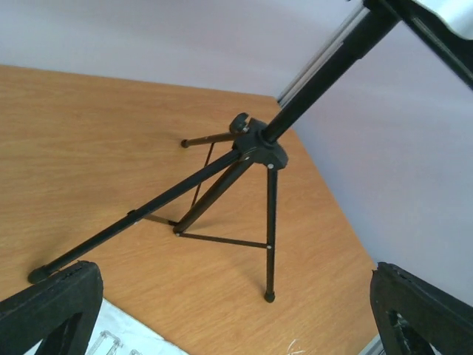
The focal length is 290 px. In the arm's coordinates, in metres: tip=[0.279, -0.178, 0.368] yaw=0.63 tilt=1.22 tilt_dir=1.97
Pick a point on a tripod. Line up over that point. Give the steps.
Tripod: at (254, 144)
Where the gripper would land: below the image
Gap right in the image ≈ 0.077 m
Gap up in the image ≈ 0.187 m
Image right, in the arm's axes = (cos(yaw), sin(yaw)) = (cos(0.63), sin(0.63)) = (0.808, 0.589)
Image up, in the arm's axes = (-sin(yaw), cos(yaw)) = (-0.589, 0.808)
Move = gap right × image right + gap up × image up = 0.077 × (0.808, 0.589) + 0.187 × (-0.589, 0.808) = (-0.048, 0.196) m
Goal = tip + move = (0.279, -0.178) + (-0.048, 0.196) = (0.231, 0.018) m
Distance to move = √((-0.048)² + 0.196²) = 0.202 m
Lined up already (within 0.02 m)? 0.202 ≥ 0.02, so no
